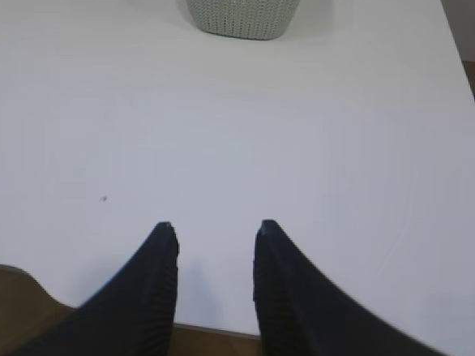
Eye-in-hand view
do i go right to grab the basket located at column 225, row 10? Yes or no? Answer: yes
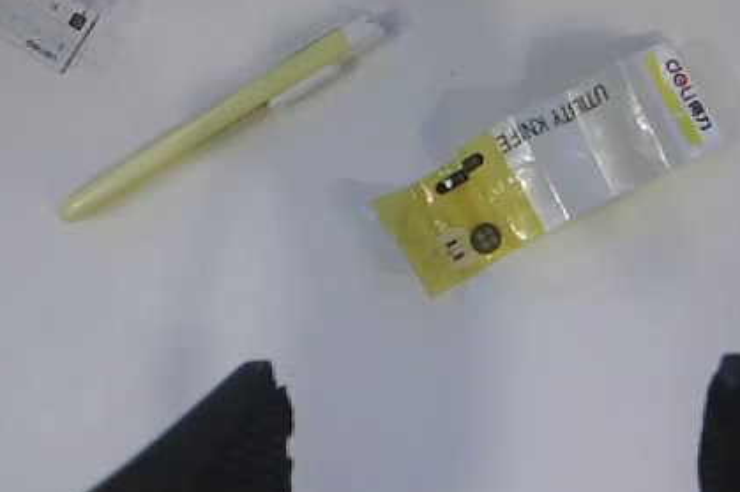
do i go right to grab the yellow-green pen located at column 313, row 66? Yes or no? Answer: no
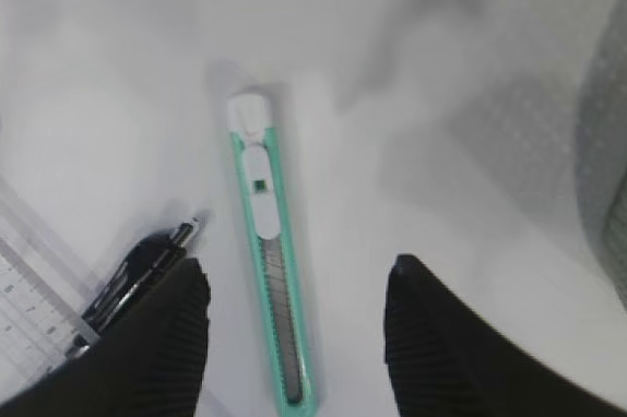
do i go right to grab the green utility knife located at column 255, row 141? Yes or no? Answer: no
